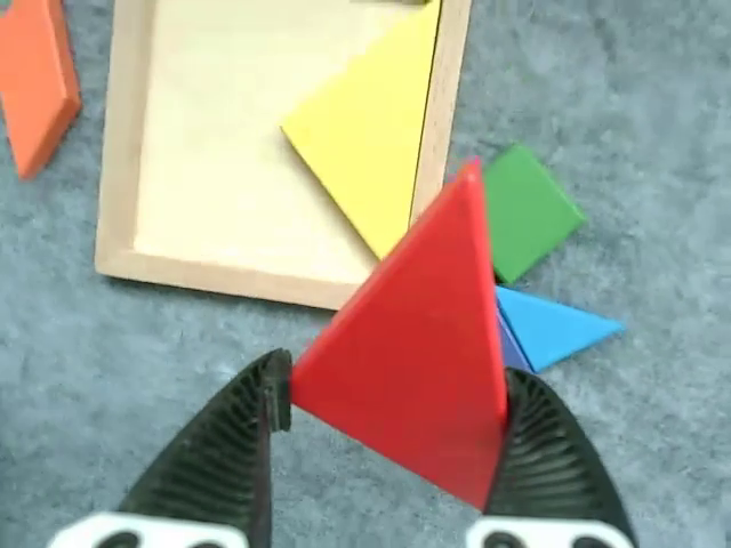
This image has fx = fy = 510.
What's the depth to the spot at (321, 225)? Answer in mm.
Approx. 186 mm

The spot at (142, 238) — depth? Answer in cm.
Approx. 19.1 cm

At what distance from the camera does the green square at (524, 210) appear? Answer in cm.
Approx. 17.4 cm

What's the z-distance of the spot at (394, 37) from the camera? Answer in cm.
Approx. 17.2 cm

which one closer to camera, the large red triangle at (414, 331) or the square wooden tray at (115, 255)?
The large red triangle

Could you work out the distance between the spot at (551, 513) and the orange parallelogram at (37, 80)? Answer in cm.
Approx. 21.0 cm

